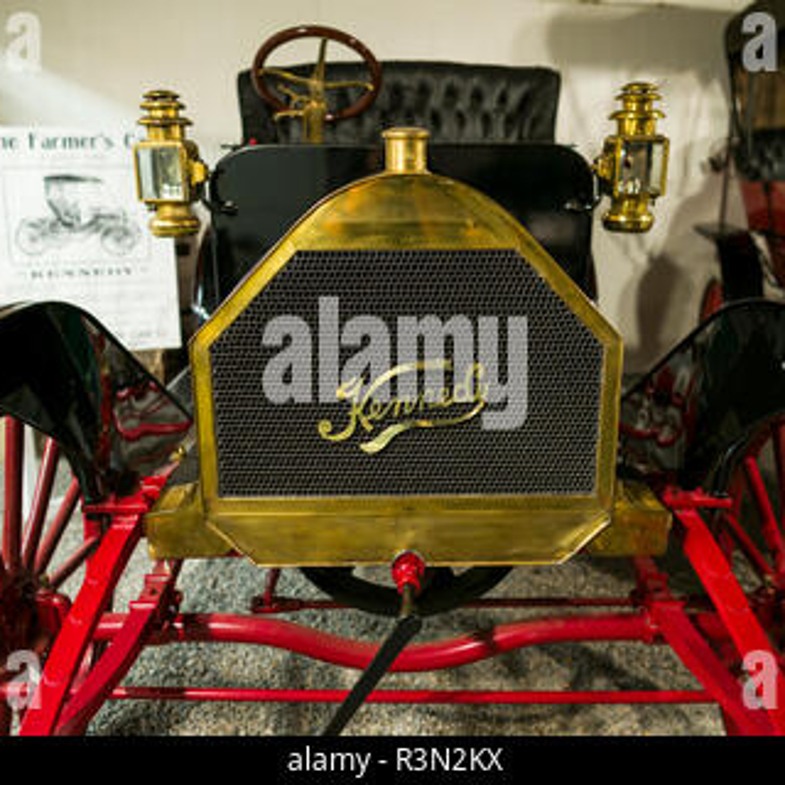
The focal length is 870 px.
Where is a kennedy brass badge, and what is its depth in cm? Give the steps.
Position in the image: (403, 405)
Endpoints: (317, 425), (486, 386)
Size in the image = √((486 - 317)² + (425 - 386)²) = 173 px
Physical size ≈ 25.3 cm
Depth = focal length × physical size / size in the image = 870 × 25.3 / 173 = 127.2 cm
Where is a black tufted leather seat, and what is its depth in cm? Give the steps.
Position in the image: (425, 104)
Endpoints: (241, 111), (558, 96)
Size in the image = √((558 - 241)² + (111 - 96)²) = 317 px
Physical size ≈ 107.9 cm
Depth = focal length × physical size / size in the image = 870 × 107.9 / 317 = 296.1 cm
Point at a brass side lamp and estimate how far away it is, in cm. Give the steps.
Position in the image: (634, 160)
Endpoints: (626, 231), (641, 82)
Size in the image = √((641 - 626)² + (231 - 82)²) = 150 px
Physical size ≈ 26.1 cm
Depth = focal length × physical size / size in the image = 870 × 26.1 / 150 = 151.4 cm
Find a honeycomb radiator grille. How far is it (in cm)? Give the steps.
Position in the image: (418, 450)
Endpoints: (217, 391), (599, 381)
Size in the image = √((599 - 217)² + (391 - 381)²) = 382 px
Physical size ≈ 55.9 cm
Depth = focal length × physical size / size in the image = 870 × 55.9 / 382 = 127.3 cm
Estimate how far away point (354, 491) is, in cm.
130.4
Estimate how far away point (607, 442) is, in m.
1.279
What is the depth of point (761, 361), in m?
1.356
